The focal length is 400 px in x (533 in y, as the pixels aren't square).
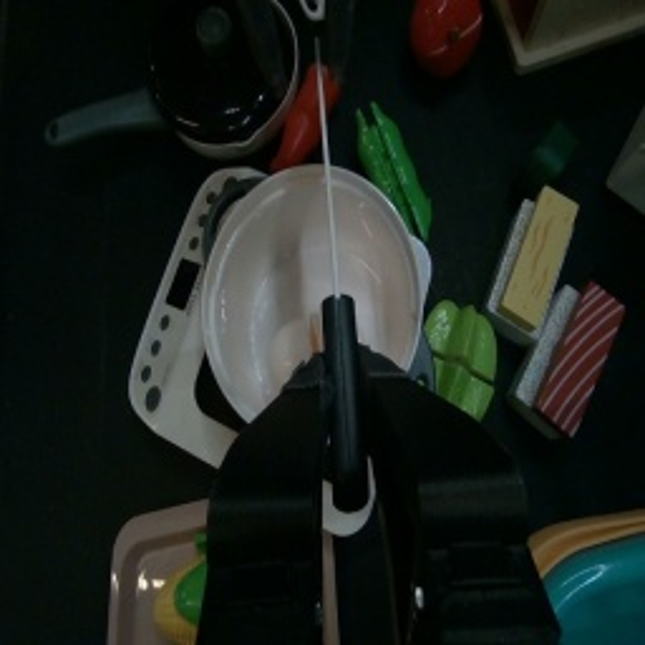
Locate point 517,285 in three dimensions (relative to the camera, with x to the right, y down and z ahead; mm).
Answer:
(126, -17, 257)

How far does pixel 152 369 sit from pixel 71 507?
0.089 meters

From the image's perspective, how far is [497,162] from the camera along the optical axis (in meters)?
0.308

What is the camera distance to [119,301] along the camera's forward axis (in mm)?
300

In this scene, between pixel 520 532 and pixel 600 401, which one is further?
pixel 600 401

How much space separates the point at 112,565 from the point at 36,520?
0.064 m

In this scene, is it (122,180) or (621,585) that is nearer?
(621,585)

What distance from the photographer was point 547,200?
0.883 feet

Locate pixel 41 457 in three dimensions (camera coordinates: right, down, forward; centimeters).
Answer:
(-19.9, 7.2, 27.5)

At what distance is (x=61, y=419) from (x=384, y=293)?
23.9 centimetres

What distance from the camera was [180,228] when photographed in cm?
31.2

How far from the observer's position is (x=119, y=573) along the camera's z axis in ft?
0.813

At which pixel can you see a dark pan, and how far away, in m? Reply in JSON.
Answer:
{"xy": [217, 76], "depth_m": 0.283}

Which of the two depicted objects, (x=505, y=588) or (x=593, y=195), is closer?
(x=505, y=588)

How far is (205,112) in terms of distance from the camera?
280 mm

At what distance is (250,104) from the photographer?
279 mm

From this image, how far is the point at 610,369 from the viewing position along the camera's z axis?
266 millimetres

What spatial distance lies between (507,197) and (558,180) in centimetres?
4.1
